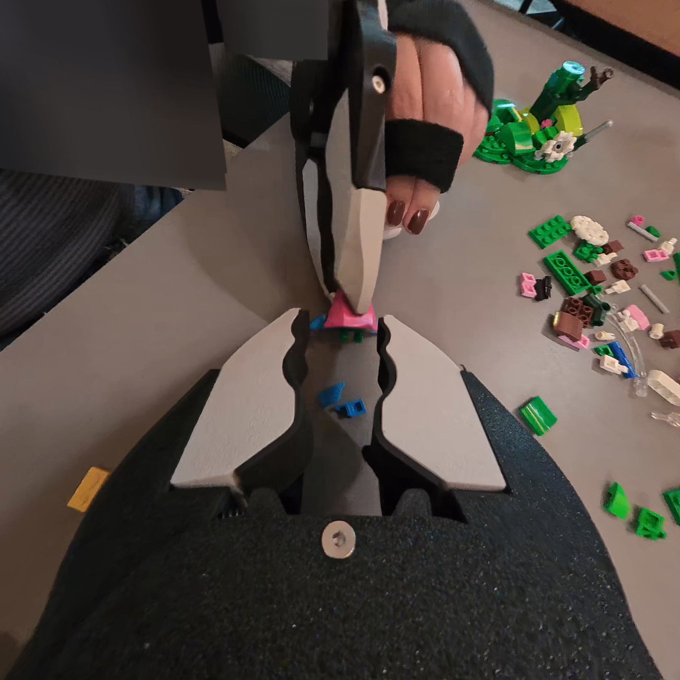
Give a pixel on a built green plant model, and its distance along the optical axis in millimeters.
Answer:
(535, 135), 231 millimeters

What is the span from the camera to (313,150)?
16.1 cm

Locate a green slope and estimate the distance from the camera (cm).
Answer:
[537, 414], 16.0 cm

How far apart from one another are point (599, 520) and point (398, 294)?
0.16 m

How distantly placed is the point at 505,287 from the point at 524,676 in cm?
19.6

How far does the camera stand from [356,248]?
0.13 meters

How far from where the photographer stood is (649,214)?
23.4cm

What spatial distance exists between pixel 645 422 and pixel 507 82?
312 millimetres

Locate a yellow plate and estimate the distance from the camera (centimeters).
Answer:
(87, 487), 12.7 centimeters

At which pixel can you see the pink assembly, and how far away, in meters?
[345, 316], 0.145 meters

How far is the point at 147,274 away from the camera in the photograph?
6.63 inches

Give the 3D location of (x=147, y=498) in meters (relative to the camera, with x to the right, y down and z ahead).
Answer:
(-0.039, 0.032, 0.059)

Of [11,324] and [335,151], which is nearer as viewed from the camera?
[335,151]

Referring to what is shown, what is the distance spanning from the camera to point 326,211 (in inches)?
6.25

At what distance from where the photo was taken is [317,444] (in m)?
0.15

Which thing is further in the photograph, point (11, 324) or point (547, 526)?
point (11, 324)

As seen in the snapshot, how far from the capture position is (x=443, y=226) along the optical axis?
0.21 meters

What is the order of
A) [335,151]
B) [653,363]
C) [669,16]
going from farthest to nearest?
1. [669,16]
2. [653,363]
3. [335,151]

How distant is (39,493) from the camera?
0.13m

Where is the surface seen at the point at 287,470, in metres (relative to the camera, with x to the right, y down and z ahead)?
(-0.013, 0.032, 0.071)

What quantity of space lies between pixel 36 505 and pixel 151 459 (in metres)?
0.12
